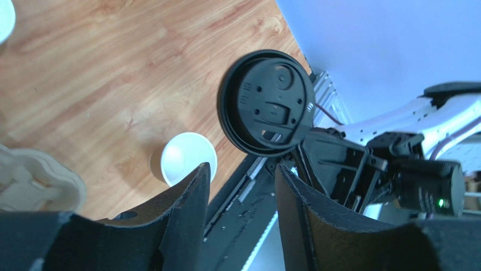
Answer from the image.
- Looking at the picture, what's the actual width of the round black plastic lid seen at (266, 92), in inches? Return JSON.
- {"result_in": 3}
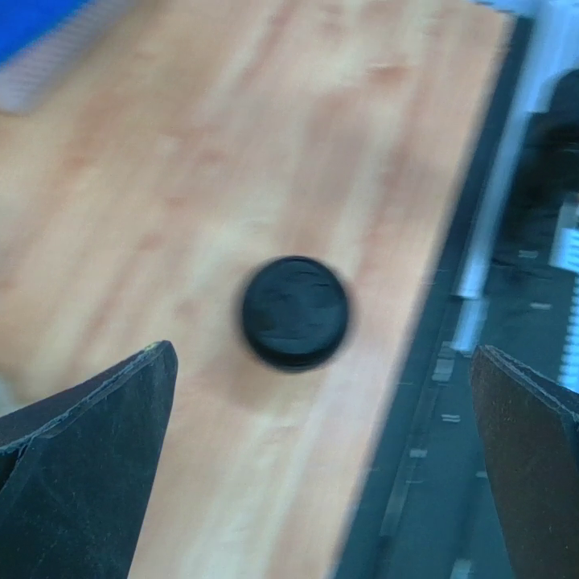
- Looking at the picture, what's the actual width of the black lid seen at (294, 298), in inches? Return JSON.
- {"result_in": 3}
